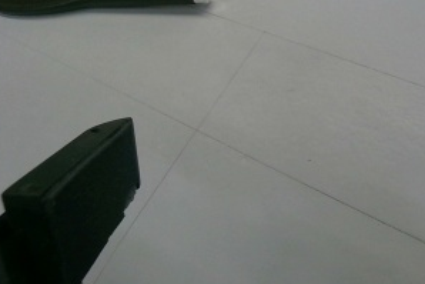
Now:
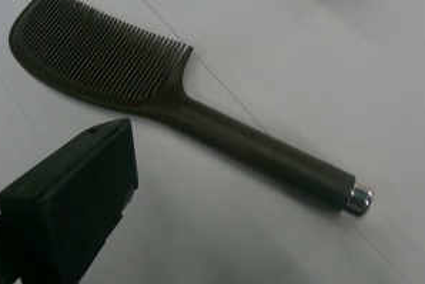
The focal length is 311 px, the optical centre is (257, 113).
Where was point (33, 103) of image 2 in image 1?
[8, 26]
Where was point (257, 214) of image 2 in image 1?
[153, 28]
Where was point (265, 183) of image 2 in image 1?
[155, 14]
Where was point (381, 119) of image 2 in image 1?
out of view
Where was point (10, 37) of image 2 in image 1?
out of view
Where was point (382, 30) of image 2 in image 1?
out of view
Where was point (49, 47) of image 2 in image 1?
out of view
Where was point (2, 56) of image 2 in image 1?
out of view
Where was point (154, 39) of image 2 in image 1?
out of view
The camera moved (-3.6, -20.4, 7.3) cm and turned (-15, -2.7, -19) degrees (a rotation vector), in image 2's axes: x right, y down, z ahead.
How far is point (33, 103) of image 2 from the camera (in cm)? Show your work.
Match in image 1: (8, 26)
Lens distortion: small
With the camera's turn undone = (8, 26) rotated by (15, 2.7, 19) degrees = (55, -153)
Disparity in y = -153 - 103 = -256 px
Pixels from centre = -153 - 113 = -266 px
Depth = (focal length × move down - pixels from centre × move ahead) / disparity = (311 × (-20.4) - (-266) × 7.3) / (-256) = (-6344.4 - (-1941.8)) / (-256) = -4402.6 / (-256) = 17.2 cm
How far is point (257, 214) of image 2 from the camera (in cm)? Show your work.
Match in image 1: (153, 28)
Lens distortion: small
With the camera's turn undone = (153, 28) rotated by (15, 2.7, 19) degrees = (208, -97)
Disparity in y = -97 - 214 = -311 px
Pixels from centre = -97 - 113 = -210 px
Depth = (focal length × move down - pixels from centre × move ahead) / disparity = (311 × (-20.4) - (-210) × 7.3) / (-311) = (-6344.4 - (-1533)) / (-311) = -4811.4 / (-311) = 15.5 cm
